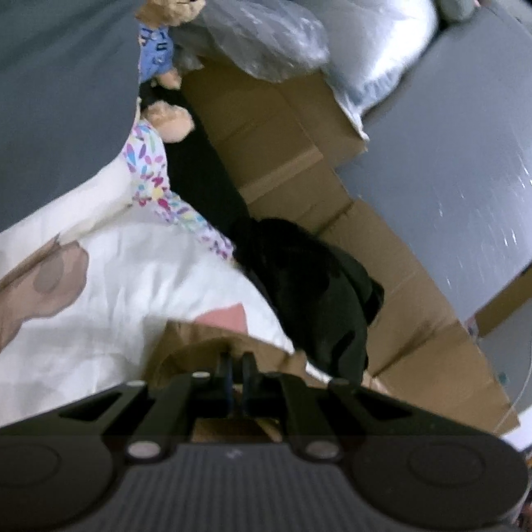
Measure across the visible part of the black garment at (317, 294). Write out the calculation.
Actual size ~ 27.5 cm
Edge pixels: (250, 220), (365, 346)
Apparent size = sqrt((365 - 250)**2 + (346 - 220)**2) = 171 px
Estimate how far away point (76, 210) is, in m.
0.22
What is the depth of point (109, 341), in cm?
21.4
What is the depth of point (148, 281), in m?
0.26
